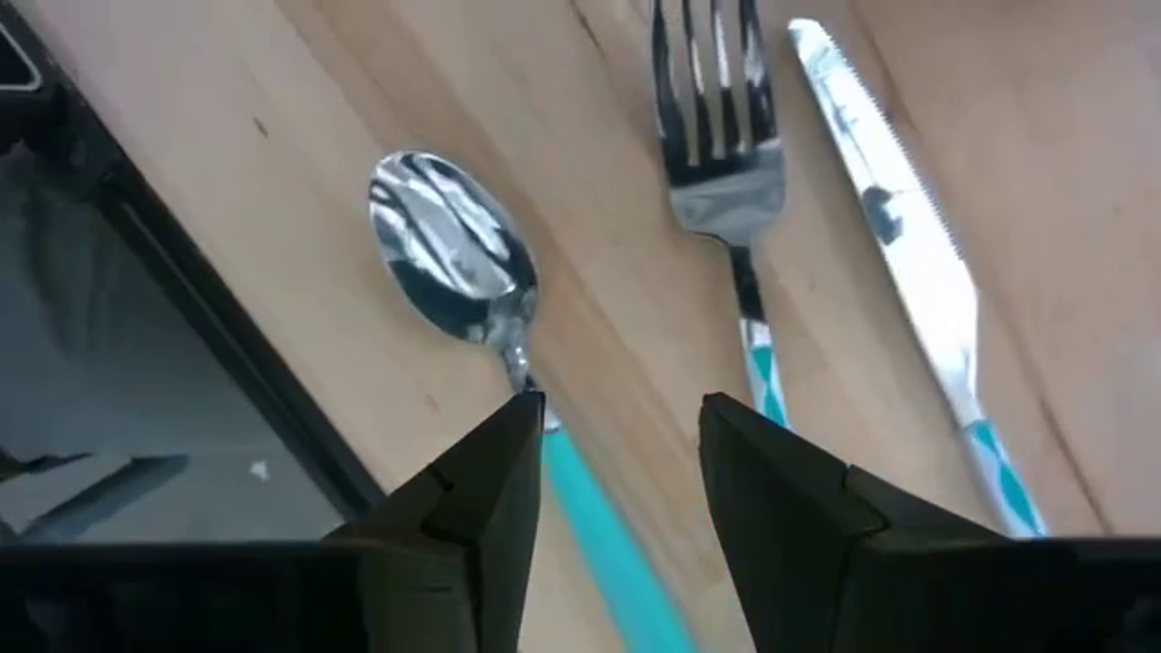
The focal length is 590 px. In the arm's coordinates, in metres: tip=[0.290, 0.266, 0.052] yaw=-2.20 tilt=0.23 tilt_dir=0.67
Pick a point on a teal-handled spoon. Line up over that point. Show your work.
Teal-handled spoon: pixel (454, 245)
Spot straight below the gripper: (662, 322)
Gap right in the image ≈ -0.054 m
Gap up in the image ≈ 0.024 m
Image right, in the arm's axes = (cos(yaw), sin(yaw)) = (cos(-2.20), sin(-2.20)) = (-0.589, -0.808)
Image up, in the arm's axes = (-sin(yaw), cos(yaw)) = (0.808, -0.589)
Move = gap right * image right + gap up * image up = -0.054 * (-0.589, -0.808) + 0.024 * (0.808, -0.589) = (0.051, 0.029) m
New position = tip + move = (0.290, 0.266) + (0.051, 0.029) = (0.341, 0.295) m
Distance to move = sqrt(0.051^2 + 0.029^2) = 0.059 m
Lined up to begin with (within 0.02 m)? 0.059 >= 0.02, so no
